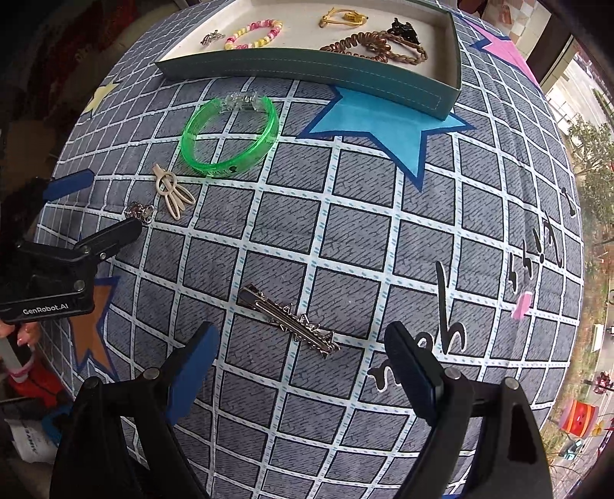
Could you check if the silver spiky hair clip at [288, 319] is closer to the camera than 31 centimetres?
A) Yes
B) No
A

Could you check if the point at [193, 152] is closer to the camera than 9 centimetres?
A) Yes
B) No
B

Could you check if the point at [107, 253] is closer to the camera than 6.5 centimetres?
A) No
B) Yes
A

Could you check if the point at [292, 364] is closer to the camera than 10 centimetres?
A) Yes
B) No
B

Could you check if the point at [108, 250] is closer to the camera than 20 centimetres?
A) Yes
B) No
A

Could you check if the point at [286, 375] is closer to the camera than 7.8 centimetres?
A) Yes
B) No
B

